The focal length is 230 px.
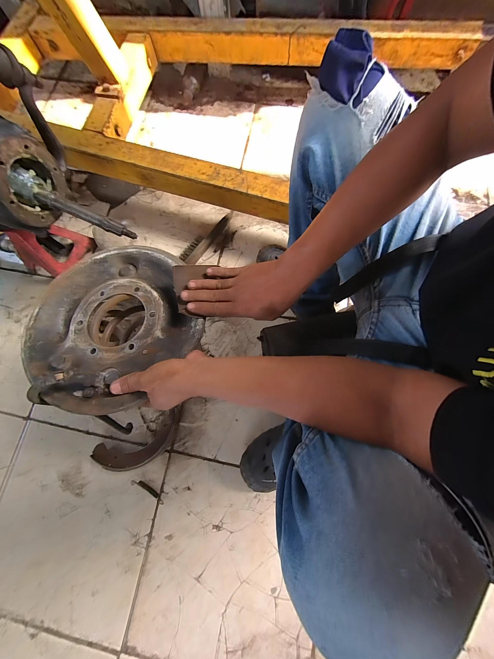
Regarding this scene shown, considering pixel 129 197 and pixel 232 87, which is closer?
pixel 129 197

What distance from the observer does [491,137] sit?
208mm

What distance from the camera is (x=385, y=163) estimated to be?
24.8 cm

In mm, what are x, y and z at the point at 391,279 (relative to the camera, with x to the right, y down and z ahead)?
(215, -74, 343)

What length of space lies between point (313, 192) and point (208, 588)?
2.744ft

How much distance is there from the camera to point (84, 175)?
79.8 centimetres

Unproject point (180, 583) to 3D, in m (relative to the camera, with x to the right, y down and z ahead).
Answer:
(-0.151, 0.578, 0.525)

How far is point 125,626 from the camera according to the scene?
49.6cm

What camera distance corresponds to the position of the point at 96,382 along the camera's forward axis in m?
0.309

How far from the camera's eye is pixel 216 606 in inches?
20.27

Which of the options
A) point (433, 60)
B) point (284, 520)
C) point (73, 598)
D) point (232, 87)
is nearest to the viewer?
point (284, 520)

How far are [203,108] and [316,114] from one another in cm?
79.2

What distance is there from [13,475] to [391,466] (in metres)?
0.841

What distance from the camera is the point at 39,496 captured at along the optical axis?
566 mm

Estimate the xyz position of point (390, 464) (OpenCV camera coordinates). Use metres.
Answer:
(0.126, 0.119, 0.203)

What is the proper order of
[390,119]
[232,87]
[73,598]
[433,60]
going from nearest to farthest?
[390,119]
[73,598]
[433,60]
[232,87]

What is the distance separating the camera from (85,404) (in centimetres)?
30.1

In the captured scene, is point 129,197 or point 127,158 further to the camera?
point 129,197

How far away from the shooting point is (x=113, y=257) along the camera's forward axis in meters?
0.401

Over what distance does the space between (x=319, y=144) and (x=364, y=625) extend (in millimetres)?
486

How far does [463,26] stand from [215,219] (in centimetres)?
91.1

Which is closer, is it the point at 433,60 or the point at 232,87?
the point at 433,60

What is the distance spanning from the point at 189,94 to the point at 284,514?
1.246m
